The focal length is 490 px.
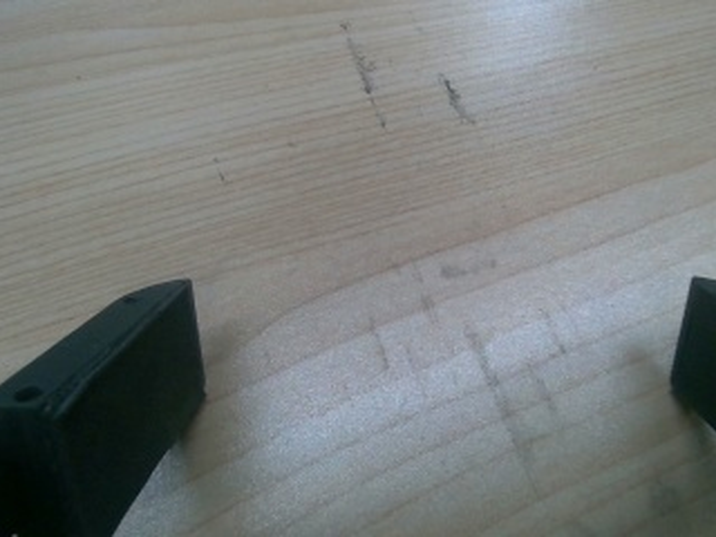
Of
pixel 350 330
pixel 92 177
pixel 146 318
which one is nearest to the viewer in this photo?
pixel 146 318

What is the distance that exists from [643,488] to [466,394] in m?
0.036

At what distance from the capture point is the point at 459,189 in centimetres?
11.6

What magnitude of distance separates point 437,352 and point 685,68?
11.0cm

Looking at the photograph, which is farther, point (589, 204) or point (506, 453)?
point (589, 204)

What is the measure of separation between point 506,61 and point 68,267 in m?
0.124

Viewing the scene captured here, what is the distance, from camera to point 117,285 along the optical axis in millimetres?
111

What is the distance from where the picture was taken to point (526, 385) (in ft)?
0.312

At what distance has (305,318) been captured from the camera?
10.4cm

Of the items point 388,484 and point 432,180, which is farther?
point 432,180

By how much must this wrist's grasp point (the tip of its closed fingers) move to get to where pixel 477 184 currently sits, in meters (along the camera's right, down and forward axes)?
(0.013, -0.028, 0.004)

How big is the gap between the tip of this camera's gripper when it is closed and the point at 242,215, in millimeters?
48

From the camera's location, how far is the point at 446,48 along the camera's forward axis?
0.451ft

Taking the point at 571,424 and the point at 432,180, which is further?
the point at 432,180

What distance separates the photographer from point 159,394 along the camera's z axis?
7.5 cm

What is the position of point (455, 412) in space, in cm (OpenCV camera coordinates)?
(1.9, 2.8, 9.4)

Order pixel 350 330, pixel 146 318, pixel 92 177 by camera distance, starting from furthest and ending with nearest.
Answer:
pixel 92 177
pixel 350 330
pixel 146 318

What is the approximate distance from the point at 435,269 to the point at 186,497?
0.066 meters

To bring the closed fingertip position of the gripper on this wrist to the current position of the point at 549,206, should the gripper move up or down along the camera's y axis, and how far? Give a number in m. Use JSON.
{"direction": "up", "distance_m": 0.022}

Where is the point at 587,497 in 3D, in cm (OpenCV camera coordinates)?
(4.2, 4.2, 8.5)

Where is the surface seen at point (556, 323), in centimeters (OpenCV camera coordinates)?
(4.2, 1.2, 10.0)

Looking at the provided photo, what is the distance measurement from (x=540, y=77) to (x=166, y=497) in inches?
5.27

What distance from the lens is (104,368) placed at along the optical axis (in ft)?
0.205

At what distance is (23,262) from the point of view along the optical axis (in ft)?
0.377

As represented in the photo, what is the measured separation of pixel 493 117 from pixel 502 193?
24 millimetres

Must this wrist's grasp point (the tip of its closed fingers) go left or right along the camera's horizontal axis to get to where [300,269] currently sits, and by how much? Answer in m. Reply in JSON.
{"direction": "left", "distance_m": 0.029}

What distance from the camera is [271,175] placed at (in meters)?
0.121
